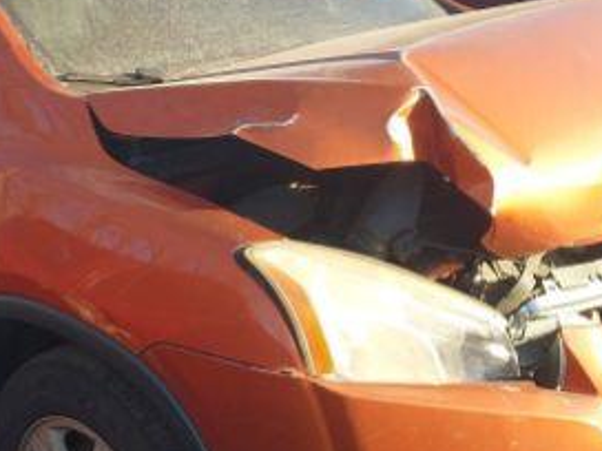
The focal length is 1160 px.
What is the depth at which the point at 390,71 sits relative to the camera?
218 cm

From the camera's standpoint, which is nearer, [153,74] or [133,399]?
[133,399]

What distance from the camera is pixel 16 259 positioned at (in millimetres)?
2395

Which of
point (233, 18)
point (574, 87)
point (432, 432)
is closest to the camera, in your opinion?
point (432, 432)

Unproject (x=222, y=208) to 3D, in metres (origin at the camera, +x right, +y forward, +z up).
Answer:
(-0.15, 2.19, 0.03)

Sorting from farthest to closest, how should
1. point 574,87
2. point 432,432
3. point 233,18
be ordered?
point 233,18, point 574,87, point 432,432

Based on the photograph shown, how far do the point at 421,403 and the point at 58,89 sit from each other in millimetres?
1080

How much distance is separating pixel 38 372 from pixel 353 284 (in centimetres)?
76

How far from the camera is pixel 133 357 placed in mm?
2157

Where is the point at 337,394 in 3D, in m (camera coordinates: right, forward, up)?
(0.06, 1.95, -0.28)

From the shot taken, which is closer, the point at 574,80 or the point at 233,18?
the point at 574,80

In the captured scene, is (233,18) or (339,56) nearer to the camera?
(339,56)

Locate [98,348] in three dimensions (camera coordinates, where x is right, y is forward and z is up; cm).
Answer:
(-40, 223, -24)

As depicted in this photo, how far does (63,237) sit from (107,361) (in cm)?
28

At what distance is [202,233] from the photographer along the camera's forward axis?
6.92 ft

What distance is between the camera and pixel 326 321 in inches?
78.5

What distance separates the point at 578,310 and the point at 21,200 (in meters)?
1.15

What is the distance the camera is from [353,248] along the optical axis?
2.28 metres

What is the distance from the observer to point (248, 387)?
6.55ft

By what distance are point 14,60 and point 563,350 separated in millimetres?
1343

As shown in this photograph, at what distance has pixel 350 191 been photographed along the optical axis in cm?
236

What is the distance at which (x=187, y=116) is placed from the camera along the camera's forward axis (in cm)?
222

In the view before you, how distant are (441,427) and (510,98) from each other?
680 mm
